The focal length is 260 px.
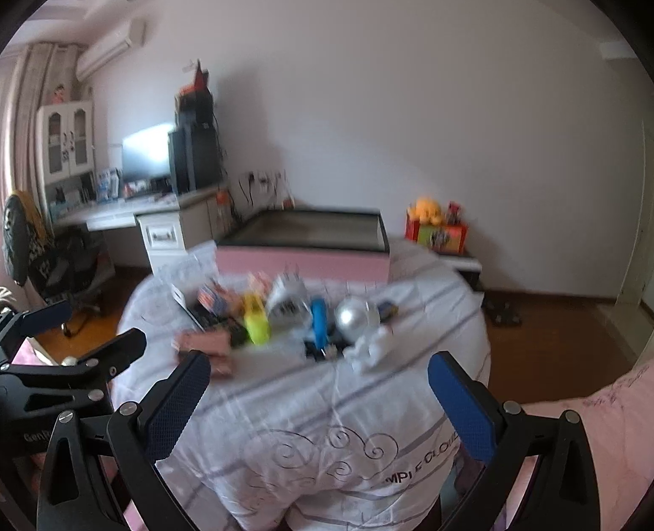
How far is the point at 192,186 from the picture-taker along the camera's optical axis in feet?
3.931

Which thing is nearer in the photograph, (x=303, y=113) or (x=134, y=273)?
(x=303, y=113)

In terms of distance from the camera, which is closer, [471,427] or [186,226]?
[471,427]

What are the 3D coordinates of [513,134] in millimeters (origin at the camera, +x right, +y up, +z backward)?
(1176, 840, -1179)

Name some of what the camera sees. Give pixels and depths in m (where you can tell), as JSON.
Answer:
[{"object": "striped white cloth", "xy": [305, 417], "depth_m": 0.182}, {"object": "silver ball", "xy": [350, 319], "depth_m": 0.240}, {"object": "white plug", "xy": [286, 300], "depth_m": 0.291}, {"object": "open pink box", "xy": [305, 253], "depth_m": 0.382}, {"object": "copper tin", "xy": [203, 347]}, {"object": "orange plush", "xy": [427, 210], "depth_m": 1.272}]

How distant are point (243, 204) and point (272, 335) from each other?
1420mm

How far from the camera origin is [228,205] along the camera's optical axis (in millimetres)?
1306

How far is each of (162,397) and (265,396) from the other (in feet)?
0.487

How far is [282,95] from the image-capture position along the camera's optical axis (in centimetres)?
126.1

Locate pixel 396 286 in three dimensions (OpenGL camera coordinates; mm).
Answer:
(104, -31, -378)

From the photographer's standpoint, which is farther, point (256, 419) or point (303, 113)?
point (303, 113)

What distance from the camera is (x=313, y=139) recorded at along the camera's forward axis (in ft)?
4.460

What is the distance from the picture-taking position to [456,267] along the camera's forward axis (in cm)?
118.9

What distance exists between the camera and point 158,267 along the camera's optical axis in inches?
46.58

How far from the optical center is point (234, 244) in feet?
1.279

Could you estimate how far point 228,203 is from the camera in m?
1.309

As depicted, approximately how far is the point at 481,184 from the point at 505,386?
1148 mm

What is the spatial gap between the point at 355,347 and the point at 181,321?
0.714ft
